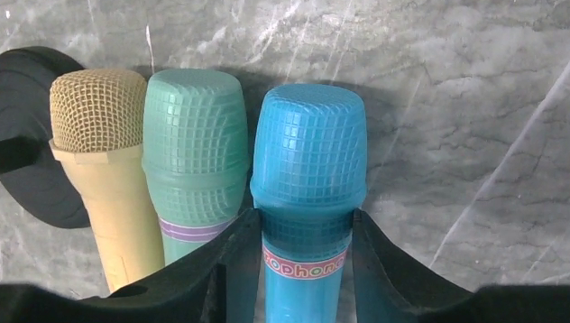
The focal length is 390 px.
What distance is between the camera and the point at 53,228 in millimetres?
288

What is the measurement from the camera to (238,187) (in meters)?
0.169

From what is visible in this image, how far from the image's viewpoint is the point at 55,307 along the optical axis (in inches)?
1.60

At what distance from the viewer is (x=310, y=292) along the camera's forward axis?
0.155 meters

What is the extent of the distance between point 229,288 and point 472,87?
4.32 inches

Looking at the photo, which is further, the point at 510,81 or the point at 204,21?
the point at 204,21

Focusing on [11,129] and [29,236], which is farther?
[29,236]

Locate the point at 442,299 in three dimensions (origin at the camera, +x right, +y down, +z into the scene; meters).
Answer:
(0.028, 0.025, 0.068)

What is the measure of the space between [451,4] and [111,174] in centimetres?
15.5

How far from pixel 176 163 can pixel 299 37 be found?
72 millimetres

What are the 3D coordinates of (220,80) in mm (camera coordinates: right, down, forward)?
(-25, -32, 160)

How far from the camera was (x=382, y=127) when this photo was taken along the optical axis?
6.25 inches

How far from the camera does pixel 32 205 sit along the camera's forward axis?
0.256m

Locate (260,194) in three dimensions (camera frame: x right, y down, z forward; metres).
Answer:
(-0.009, 0.012, 0.144)

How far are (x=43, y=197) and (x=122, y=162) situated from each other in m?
0.103

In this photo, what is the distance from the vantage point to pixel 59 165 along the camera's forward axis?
22.9 cm

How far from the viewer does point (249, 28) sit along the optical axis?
6.77 inches

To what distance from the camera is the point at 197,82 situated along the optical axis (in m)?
0.155

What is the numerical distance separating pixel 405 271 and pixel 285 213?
62mm

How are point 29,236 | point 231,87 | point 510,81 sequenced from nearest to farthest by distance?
point 510,81, point 231,87, point 29,236

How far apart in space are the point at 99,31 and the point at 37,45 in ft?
0.166

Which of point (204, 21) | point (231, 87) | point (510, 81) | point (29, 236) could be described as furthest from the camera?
point (29, 236)

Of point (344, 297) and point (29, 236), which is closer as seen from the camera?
point (344, 297)
